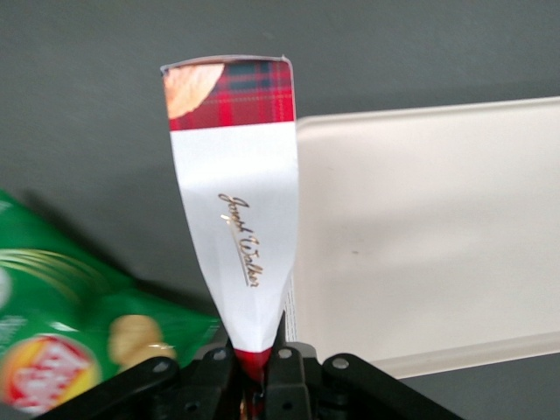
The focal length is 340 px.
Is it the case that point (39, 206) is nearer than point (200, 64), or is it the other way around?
point (200, 64)

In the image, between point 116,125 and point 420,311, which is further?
point 420,311

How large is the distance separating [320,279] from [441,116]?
19.1cm

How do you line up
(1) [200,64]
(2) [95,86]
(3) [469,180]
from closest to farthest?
1. (1) [200,64]
2. (2) [95,86]
3. (3) [469,180]

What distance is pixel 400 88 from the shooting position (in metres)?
0.308

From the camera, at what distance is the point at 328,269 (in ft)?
1.080

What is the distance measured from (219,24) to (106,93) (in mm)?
111

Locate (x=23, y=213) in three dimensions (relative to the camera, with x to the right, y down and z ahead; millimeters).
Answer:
(-201, -1, 261)

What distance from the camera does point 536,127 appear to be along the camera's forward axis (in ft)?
1.066

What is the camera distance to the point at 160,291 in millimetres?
313

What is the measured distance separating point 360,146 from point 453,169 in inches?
3.78

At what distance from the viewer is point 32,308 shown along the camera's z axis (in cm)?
23.0

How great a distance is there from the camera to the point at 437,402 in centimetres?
37.0

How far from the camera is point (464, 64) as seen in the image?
308 mm

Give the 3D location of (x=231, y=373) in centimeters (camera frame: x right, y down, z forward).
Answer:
(-1.6, 5.0, 10.7)

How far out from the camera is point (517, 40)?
1.012 ft

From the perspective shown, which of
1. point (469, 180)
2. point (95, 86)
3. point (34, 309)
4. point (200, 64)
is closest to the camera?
point (200, 64)

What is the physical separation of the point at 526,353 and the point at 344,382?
15.12 inches

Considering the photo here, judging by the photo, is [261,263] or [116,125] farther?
[116,125]

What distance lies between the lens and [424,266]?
0.341m

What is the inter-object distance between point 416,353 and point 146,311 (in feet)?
0.900

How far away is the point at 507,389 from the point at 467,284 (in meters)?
0.141

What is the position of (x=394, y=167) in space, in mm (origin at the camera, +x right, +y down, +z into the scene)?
(105, -44, 320)
